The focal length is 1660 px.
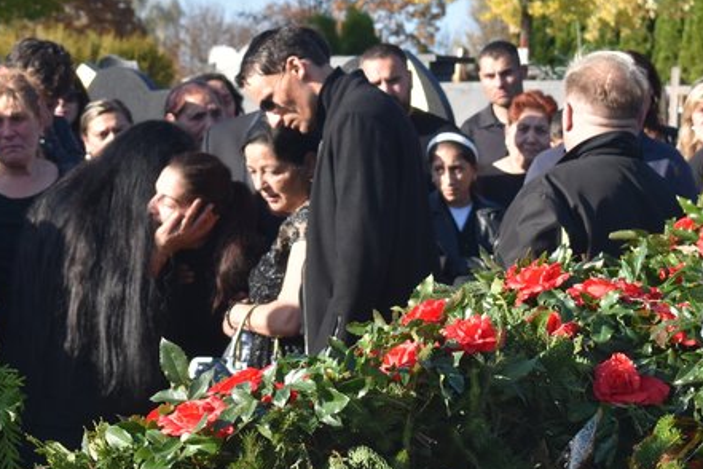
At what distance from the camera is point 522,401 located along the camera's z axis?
353 centimetres

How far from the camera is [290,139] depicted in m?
5.18

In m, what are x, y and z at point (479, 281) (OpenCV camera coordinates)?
(0.32, 0.12, 4.25)

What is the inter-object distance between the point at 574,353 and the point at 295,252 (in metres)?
1.33

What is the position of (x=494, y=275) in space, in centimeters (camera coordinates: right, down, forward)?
(37, 10, 428)

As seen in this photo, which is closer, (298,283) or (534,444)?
(534,444)

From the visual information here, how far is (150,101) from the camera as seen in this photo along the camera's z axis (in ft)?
45.7

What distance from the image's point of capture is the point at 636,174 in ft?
16.1

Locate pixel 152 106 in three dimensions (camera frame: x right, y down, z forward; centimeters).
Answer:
(-168, -108, 1394)

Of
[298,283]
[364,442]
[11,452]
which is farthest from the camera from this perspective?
[298,283]

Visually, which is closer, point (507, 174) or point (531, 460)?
point (531, 460)

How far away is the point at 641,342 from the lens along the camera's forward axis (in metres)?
3.86

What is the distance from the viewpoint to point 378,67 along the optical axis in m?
7.23

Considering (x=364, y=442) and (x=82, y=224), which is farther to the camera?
(x=82, y=224)

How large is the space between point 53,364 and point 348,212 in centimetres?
94

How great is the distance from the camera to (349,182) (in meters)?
4.65

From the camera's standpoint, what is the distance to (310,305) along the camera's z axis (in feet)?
15.3

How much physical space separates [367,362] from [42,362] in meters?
1.63

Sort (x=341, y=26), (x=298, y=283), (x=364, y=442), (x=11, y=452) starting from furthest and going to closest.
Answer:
1. (x=341, y=26)
2. (x=298, y=283)
3. (x=364, y=442)
4. (x=11, y=452)

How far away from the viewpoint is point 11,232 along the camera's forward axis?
19.1 feet

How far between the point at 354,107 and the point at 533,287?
0.96 m

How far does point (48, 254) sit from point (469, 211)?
266cm

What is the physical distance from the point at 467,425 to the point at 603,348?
0.59m
